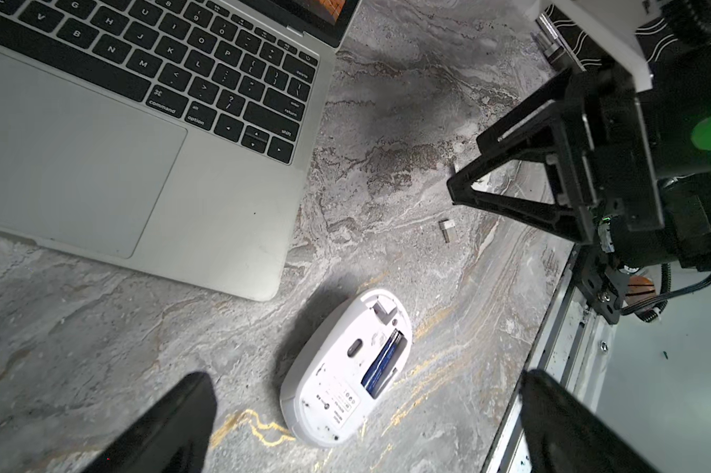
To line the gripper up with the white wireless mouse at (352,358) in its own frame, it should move 1.1 cm to the left and 9.7 cm down.
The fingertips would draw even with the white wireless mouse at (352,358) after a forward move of 9.0 cm.
